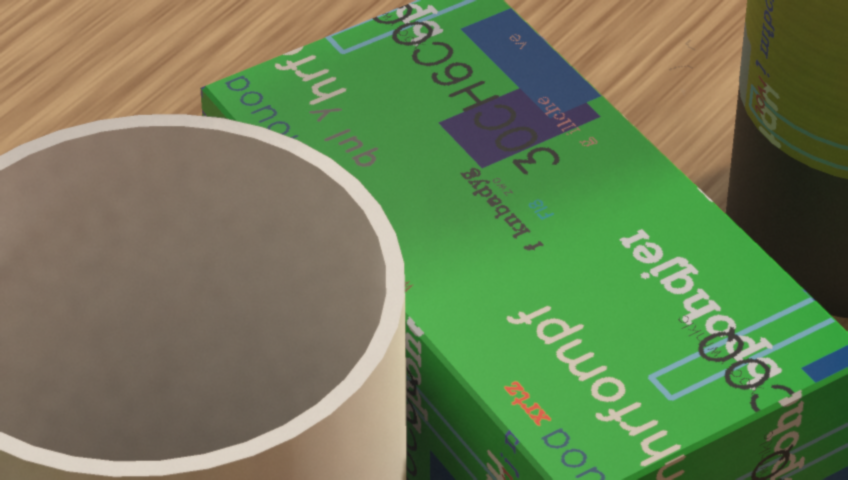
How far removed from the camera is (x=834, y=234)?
58.8 cm

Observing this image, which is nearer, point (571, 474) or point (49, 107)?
point (571, 474)

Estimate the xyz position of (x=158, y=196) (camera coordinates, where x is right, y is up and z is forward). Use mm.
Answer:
(-47, 8, 496)

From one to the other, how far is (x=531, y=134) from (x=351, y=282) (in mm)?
61

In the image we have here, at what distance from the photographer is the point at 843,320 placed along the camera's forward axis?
60.3cm

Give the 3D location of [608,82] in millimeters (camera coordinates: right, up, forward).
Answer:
(43, 37, 659)

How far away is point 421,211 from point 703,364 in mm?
62

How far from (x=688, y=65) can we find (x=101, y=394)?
197mm

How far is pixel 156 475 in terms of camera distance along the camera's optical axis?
427 mm

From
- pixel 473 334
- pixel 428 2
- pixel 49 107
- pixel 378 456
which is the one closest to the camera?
pixel 378 456

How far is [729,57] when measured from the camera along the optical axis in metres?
0.67

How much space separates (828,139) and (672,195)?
0.217 feet

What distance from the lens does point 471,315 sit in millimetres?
495

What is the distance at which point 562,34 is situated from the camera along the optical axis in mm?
671

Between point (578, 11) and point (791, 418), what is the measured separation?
213mm

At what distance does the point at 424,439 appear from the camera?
509 mm

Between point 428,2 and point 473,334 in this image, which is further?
point 428,2

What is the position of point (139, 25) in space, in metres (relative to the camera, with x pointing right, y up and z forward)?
(-0.069, 0.052, 0.674)

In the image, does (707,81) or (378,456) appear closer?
(378,456)

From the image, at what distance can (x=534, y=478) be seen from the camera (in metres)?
0.47

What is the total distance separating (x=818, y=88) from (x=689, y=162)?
0.08m

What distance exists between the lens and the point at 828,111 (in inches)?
22.30

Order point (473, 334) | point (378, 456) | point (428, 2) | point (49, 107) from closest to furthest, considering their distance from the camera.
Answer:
1. point (378, 456)
2. point (473, 334)
3. point (428, 2)
4. point (49, 107)
